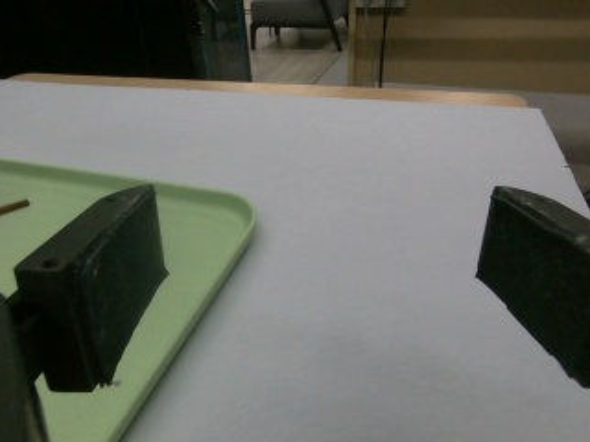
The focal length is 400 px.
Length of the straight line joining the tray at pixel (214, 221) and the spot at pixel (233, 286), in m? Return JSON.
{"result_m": 0.057}
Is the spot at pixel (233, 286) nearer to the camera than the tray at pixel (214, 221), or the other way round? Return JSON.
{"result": "spot at pixel (233, 286)"}
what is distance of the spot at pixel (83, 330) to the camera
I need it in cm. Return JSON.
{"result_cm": 6.9}
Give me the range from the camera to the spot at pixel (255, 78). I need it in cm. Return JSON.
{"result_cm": 262.9}
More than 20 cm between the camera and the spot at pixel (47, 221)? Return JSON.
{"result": true}
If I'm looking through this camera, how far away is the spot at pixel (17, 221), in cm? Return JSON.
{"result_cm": 28.2}
